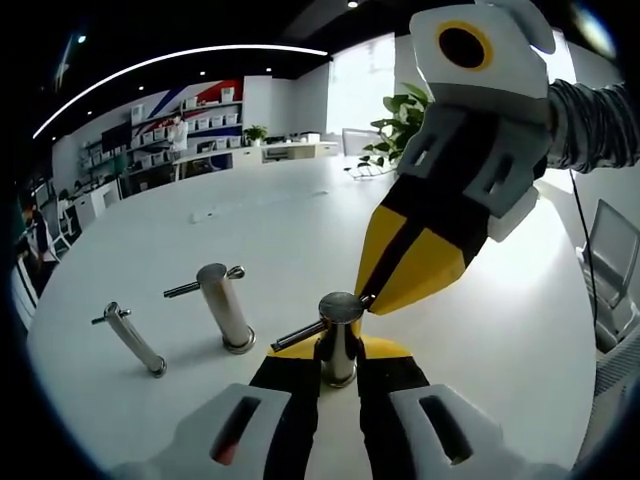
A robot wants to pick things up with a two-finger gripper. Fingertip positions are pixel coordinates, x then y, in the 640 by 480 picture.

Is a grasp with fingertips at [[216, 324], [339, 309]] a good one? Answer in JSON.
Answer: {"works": false, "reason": "finger_hits_object"}

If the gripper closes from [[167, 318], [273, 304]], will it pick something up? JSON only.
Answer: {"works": true}

